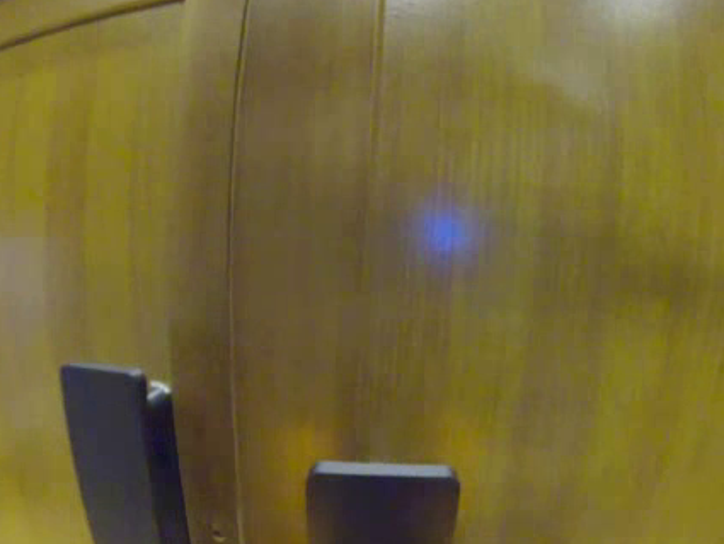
### Does the point at (547, 173) or the point at (106, 214) sit farther from the camera?
The point at (106, 214)

### I'd like to know the distance between the point at (452, 256) and the point at (99, 503). In cm, please. Spell it out.
Fourteen centimetres

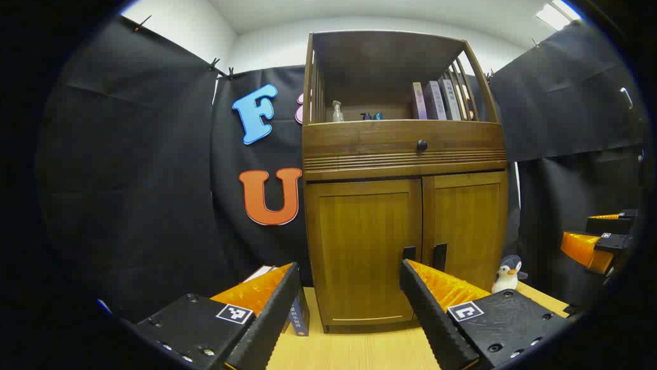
### Does the point at (210, 69) or the shoe cabinet @ (405, 198) sit farther from the camera?
The point at (210, 69)

### I'd like to know the distance between the shoe cabinet @ (405, 198) and the round knob @ (422, 146). In cm, please. Spell it out.
Fifteen centimetres

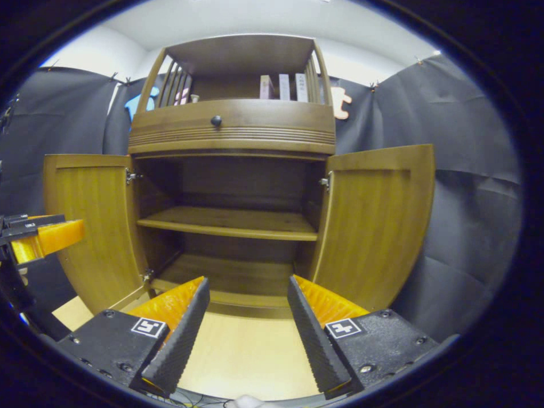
### Does the dark round knob @ (216, 120) or the point at (249, 80) sit farther from the camera?
The point at (249, 80)

### I'd like to know the distance between the point at (305, 317) and the dark round knob @ (216, 120). In cm, please. Spell it out.
Forty-four centimetres

